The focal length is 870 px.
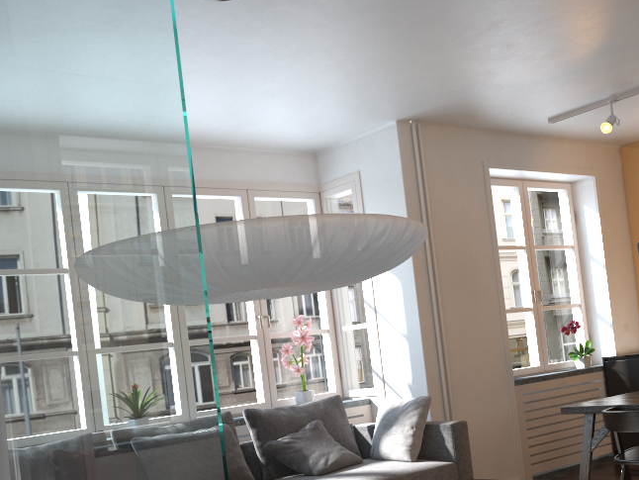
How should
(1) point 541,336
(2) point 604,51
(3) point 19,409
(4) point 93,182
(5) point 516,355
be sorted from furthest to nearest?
1. (5) point 516,355
2. (1) point 541,336
3. (2) point 604,51
4. (3) point 19,409
5. (4) point 93,182

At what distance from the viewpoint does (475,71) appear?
5.50m

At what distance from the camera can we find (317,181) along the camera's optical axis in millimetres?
7098

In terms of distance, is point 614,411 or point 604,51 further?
point 604,51

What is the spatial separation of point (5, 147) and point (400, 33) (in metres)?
2.56

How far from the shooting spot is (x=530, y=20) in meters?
4.74

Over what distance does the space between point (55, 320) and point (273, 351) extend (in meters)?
52.6

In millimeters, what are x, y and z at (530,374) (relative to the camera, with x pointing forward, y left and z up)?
(7247, -1781, -1128)

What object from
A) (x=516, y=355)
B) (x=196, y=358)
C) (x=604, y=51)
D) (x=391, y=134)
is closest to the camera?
(x=196, y=358)

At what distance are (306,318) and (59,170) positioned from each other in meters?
53.2

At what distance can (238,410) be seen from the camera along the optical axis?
625 centimetres

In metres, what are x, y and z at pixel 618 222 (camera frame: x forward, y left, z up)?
(7.98, -2.73, 0.16)

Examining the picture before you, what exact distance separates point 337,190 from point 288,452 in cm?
230

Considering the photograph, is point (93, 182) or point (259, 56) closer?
point (93, 182)

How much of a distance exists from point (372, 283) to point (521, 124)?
1729 millimetres

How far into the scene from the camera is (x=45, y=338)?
2.51m

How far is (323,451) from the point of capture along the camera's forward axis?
5432 mm

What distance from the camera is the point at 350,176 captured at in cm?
678

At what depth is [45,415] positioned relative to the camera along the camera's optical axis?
8.34 feet

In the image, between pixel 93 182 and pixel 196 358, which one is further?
pixel 93 182

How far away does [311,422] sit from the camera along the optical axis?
19.0ft

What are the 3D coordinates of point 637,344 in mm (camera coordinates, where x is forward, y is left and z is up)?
(7863, -2910, -952)

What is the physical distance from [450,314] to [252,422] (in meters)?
1.74
